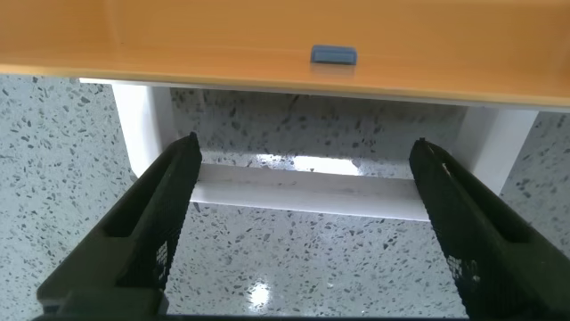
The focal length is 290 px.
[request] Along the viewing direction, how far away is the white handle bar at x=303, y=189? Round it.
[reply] 0.12 m.
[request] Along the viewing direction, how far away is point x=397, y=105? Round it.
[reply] 0.14 m.
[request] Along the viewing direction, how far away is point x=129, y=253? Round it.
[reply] 0.07 m.
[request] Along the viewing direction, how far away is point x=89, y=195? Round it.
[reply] 0.17 m.
